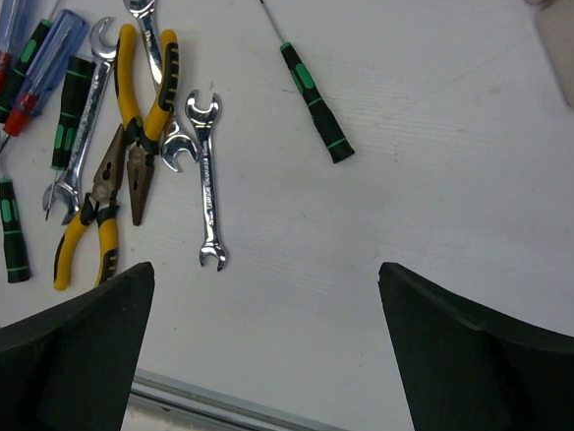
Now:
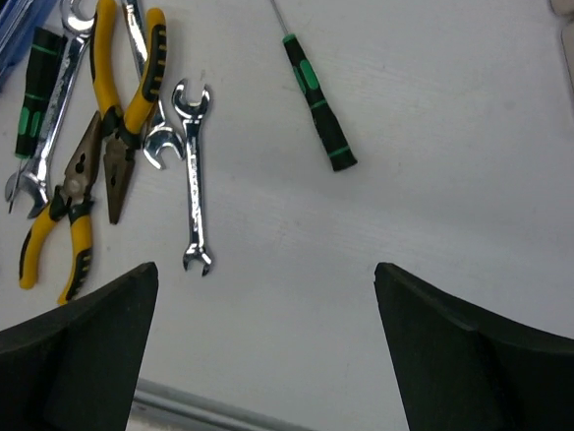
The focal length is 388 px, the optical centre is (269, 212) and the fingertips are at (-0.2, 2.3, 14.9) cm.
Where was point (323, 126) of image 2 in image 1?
[320, 121]
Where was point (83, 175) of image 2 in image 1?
[109, 181]
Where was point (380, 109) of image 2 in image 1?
[373, 103]
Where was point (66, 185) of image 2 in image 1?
[94, 191]
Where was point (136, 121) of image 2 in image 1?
[154, 129]
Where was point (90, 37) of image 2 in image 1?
[115, 60]
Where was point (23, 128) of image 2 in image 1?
[58, 143]
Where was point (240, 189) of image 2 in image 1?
[249, 186]
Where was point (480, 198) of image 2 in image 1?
[476, 182]
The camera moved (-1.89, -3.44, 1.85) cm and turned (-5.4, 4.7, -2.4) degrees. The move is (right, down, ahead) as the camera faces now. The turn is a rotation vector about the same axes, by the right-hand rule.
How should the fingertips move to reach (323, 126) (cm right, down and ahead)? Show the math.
Match in image 1: (320, 121)
Lens distortion: small
With the camera's turn undone = (320, 121) rotated by (5.4, -4.7, 2.4) degrees = (293, 84)
Parallax in y = 84 - 126 = -42 px
Pixels from centre = 84 - 212 = -128 px
Depth = (focal length × move down - pixels from centre × move ahead) / parallax = (388 × (-3.44) - (-128) × 1.85) / (-42) = (-1334.72 - (-236.8)) / (-42) = -1097.92 / (-42) = 26.1 cm
Right of the camera = (x - centre x) × depth / focal length = (323 - 269) × 26.1 / 388 = 3.6 cm
Down from the camera = (y - centre y) × depth / focal length = (126 - 212) × 26.1 / 388 = -5.8 cm
Offset = (right, down, depth) - fingertips = (3.6, -5.8, 26.1) - (-0.2, 2.3, 14.9) = (3.8, -8.1, 11.2) cm
Between the fingers? no
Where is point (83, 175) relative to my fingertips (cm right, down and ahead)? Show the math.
Match in image 1: (109, 181)
Lens distortion: small
With the camera's turn undone = (109, 181) rotated by (5.4, -4.7, 2.4) degrees = (70, 134)
Parallax in y = 134 - 175 = -41 px
Pixels from centre = 134 - 212 = -78 px
Depth = (focal length × move down - pixels from centre × move ahead) / parallax = (388 × (-3.44) - (-78) × 1.85) / (-41) = (-1334.72 - (-144.3)) / (-41) = -1190.42 / (-41) = 29.0 cm
Right of the camera = (x - centre x) × depth / focal length = (83 - 269) × 29.0 / 388 = -13.9 cm
Down from the camera = (y - centre y) × depth / focal length = (175 - 212) × 29.0 / 388 = -2.8 cm
Offset = (right, down, depth) - fingertips = (-13.9, -2.8, 29.0) - (-0.2, 2.3, 14.9) = (-13.7, -5.1, 14.1) cm
Between the fingers? no
